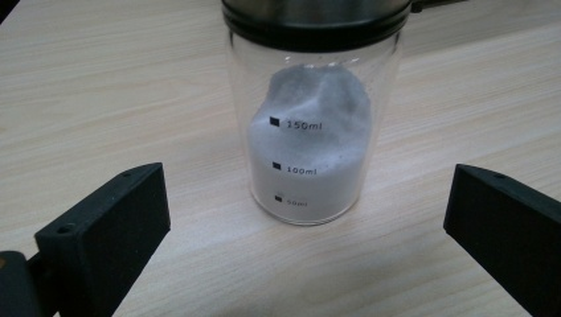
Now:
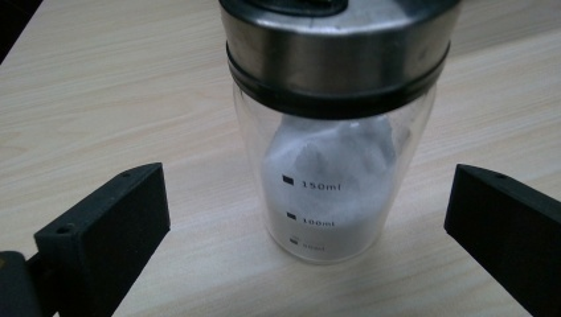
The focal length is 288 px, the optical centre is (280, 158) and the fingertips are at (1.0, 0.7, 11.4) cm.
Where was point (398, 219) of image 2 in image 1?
[375, 187]
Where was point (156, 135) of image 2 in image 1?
[143, 116]
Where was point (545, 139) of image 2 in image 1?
[503, 120]
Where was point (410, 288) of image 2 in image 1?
[387, 244]
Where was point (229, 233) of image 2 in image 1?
[215, 201]
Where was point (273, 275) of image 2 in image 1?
[258, 236]
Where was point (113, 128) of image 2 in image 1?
[99, 110]
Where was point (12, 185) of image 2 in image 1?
out of view
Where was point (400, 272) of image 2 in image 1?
[377, 231]
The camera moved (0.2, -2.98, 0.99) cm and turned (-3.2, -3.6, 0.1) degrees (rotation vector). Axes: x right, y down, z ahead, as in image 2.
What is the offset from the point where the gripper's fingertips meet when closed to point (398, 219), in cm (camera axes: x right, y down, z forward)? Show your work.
In image 1: (375, 187)
Lens distortion: small
Without the rotation = (375, 187) rotated by (3.2, 3.6, -0.1) degrees = (395, 171)
Parallax in y = 171 − 219 = -48 px
Pixels from centre = 171 − 158 = 13 px
Depth = (focal length × move down − pixels from centre × move ahead) ÷ parallax = (288 × (-2.98) − 13 × 0.99) ÷ (-48) = (-858.24 − 12.87) ÷ (-48) = -871.11 ÷ (-48) = 18.1 cm
Right of the camera = (x − centre x) × depth ÷ focal length = (398 − 280) × 18.1 ÷ 288 = 7.4 cm
Down from the camera = (y − centre y) × depth ÷ focal length = (219 − 158) × 18.1 ÷ 288 = 3.8 cm
Offset = (right, down, depth) − fingertips = (7.4, 3.8, 18.1) − (1.0, 0.7, 11.4) = (6.4, 3.1, 6.7) cm
If I closed now, would that point be between the fingertips? no
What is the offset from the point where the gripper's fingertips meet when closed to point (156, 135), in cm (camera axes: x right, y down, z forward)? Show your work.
In image 1: (143, 116)
Lens distortion: small
Without the rotation = (143, 116) rotated by (3.2, 3.6, -0.1) degrees = (163, 101)
Parallax in y = 101 − 135 = -34 px
Pixels from centre = 101 − 158 = -57 px
Depth = (focal length × move down − pixels from centre × move ahead) ÷ parallax = (288 × (-2.98) − (-57) × 0.99) ÷ (-34) = (-858.24 − (-56.43)) ÷ (-34) = -801.81 ÷ (-34) = 23.6 cm
Right of the camera = (x − centre x) × depth ÷ focal length = (156 − 280) × 23.6 ÷ 288 = -10.2 cm
Down from the camera = (y − centre y) × depth ÷ focal length = (135 − 158) × 23.6 ÷ 288 = -1.9 cm
Offset = (right, down, depth) − fingertips = (-10.2, -1.9, 23.6) − (1.0, 0.7, 11.4) = (-11.2, -2.6, 12.2) cm
If I closed now, would that point be between the fingertips? no
